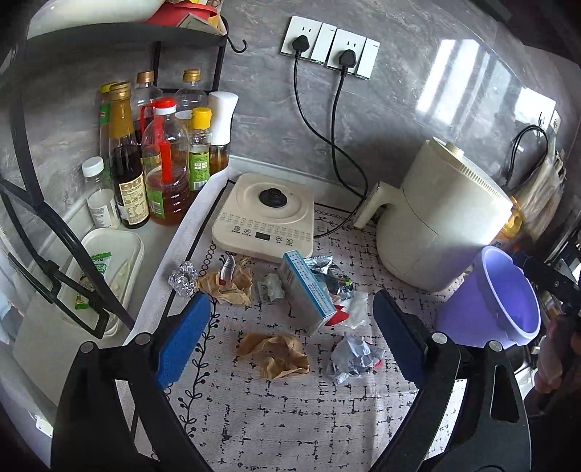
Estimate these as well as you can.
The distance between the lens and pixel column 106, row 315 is 7 inches.
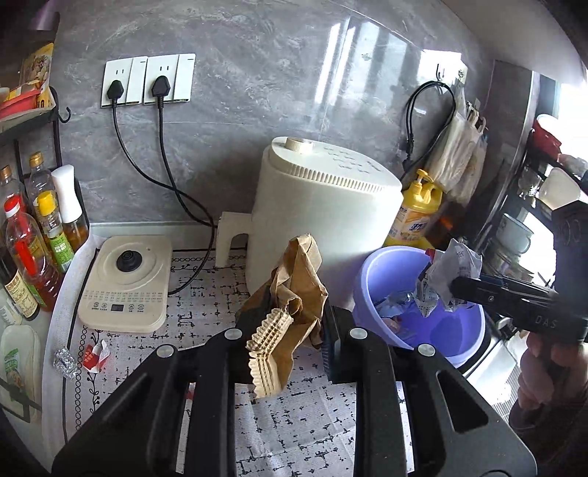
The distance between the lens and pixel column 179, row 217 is 17 inches.
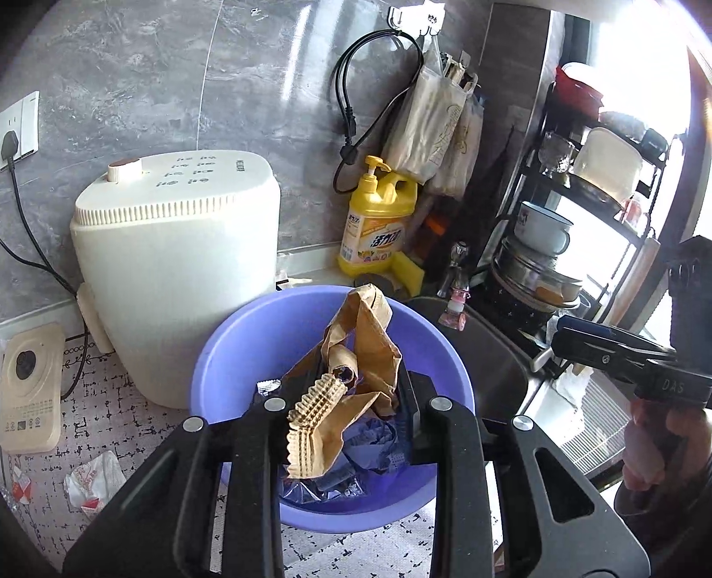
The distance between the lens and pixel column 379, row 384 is 4 inches.
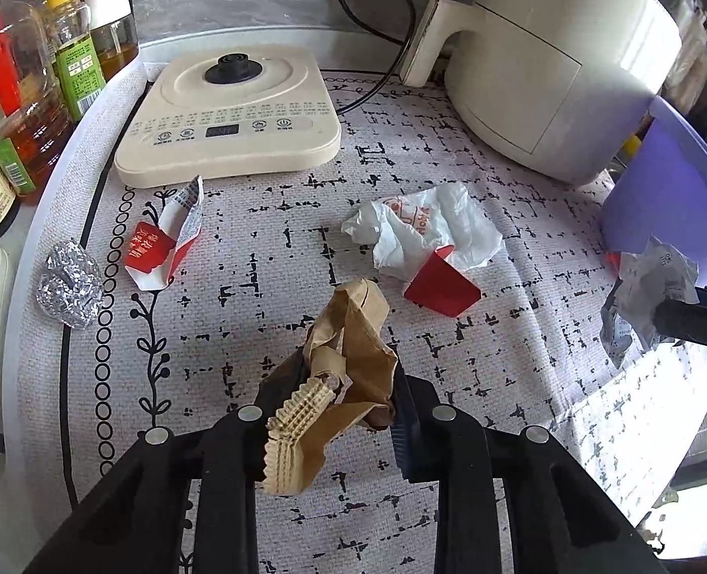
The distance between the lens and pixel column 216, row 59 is 10 inches.
